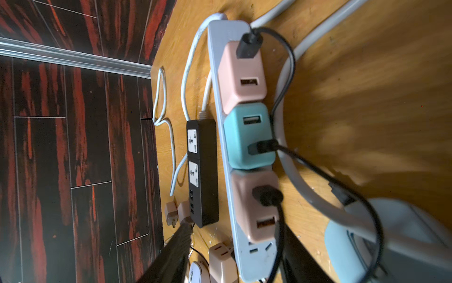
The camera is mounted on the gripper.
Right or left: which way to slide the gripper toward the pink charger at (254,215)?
To reach the pink charger at (254,215), the hand has to go right.
